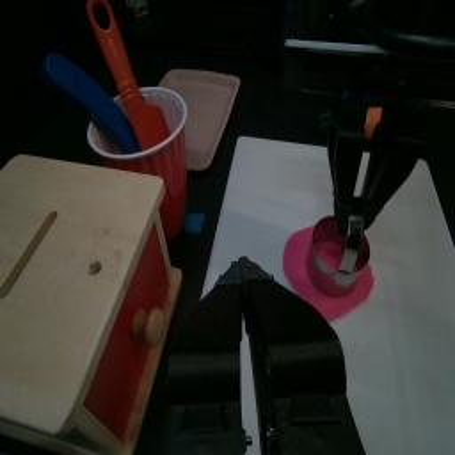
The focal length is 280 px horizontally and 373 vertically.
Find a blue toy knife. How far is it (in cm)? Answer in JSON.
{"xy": [80, 86], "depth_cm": 24.8}
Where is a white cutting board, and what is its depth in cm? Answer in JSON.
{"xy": [400, 267], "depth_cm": 29.4}
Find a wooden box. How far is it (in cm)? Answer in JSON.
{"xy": [63, 240], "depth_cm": 19.3}
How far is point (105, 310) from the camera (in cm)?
16.5
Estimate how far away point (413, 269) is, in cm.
29.3
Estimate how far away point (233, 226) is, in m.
0.335
